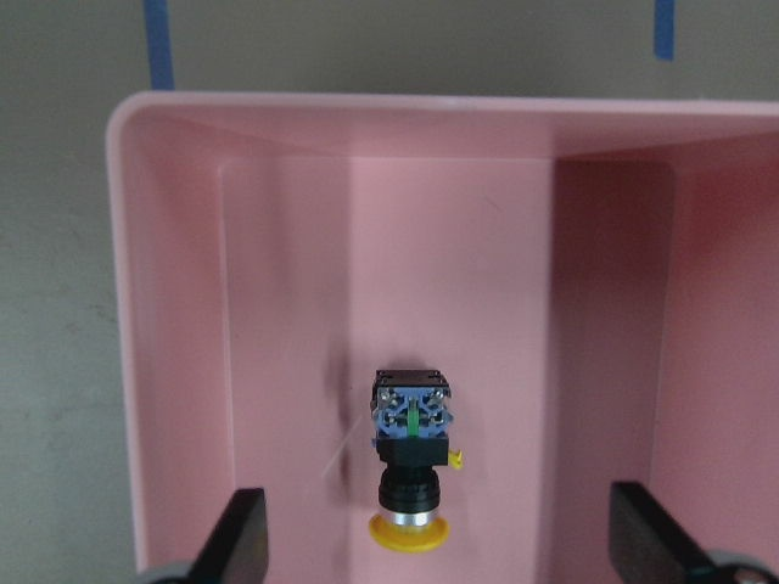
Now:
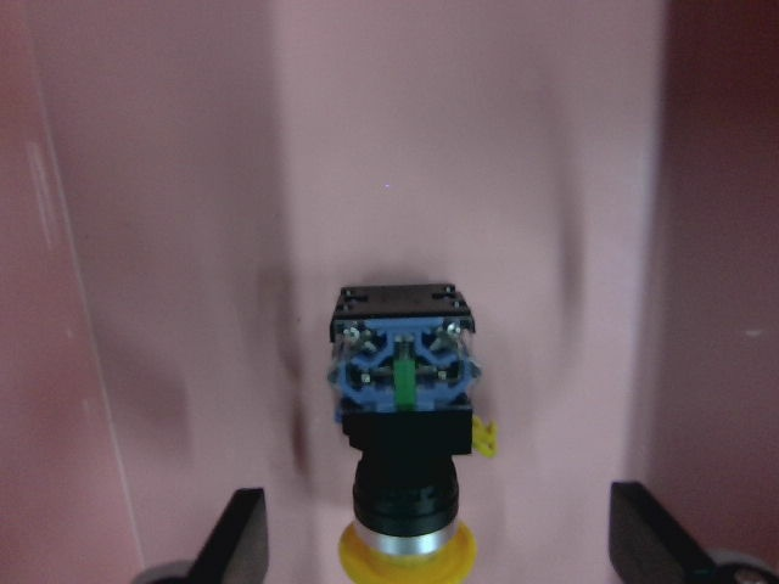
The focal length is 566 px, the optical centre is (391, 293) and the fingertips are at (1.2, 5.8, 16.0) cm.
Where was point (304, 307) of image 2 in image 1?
[355, 381]
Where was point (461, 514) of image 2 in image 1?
[440, 510]
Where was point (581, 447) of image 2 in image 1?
[513, 471]
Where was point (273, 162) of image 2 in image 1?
[345, 301]
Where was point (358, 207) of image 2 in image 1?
[388, 326]
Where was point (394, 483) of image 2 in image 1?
[404, 481]
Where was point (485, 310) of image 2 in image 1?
[456, 385]
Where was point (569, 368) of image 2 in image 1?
[504, 422]
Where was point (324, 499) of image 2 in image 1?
[357, 505]
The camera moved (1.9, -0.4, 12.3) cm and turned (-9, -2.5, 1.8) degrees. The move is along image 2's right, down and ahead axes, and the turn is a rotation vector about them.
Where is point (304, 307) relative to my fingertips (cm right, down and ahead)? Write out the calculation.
In image 1: (355, 381)
Lens distortion: small
With the camera's turn undone = (355, 381) rotated by (9, 2.5, -1.8) degrees = (381, 292)
Shift in x = 381 − 304 = 77 px
Pixels from centre = 381 − 391 = -10 px
Depth = (focal length × move right − pixels from centre × move ahead) / shift = (566 × 1.9 − (-10) × 12.3) / 77 = (1075.4 − (-123)) / 77 = 1198.4 / 77 = 15.6 cm
Right of the camera = (x − centre x) × depth / focal length = (304 − 391) × 15.6 / 566 = -2.4 cm
Down from the camera = (y − centre y) × depth / focal length = (307 − 293) × 15.6 / 566 = 0.4 cm
From the fingertips = (right, down, depth) − fingertips = (-2.4, 0.4, 15.6) − (1.2, 5.8, 16.0) = (-3.6, -5.4, -0.4) cm
Between the fingers? no
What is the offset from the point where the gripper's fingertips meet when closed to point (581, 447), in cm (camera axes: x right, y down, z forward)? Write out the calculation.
In image 1: (513, 471)
Lens distortion: small
With the camera's turn undone = (513, 471) rotated by (9, 2.5, -1.8) degrees = (538, 374)
Shift in y = 374 − 447 = -73 px
Pixels from centre = 374 − 293 = 81 px
Depth = (focal length × move down − pixels from centre × move ahead) / shift = (566 × (-0.4) − 81 × 12.3) / (-73) = (-226.4 − 996.3) / (-73) = -1222.7 / (-73) = 16.7 cm
Right of the camera = (x − centre x) × depth / focal length = (581 − 391) × 16.7 / 566 = 5.6 cm
Down from the camera = (y − centre y) × depth / focal length = (447 − 293) × 16.7 / 566 = 4.5 cm
From the fingertips = (right, down, depth) − fingertips = (5.6, 4.5, 16.7) − (1.2, 5.8, 16.0) = (4.4, -1.3, 0.7) cm
Between the fingers? maybe
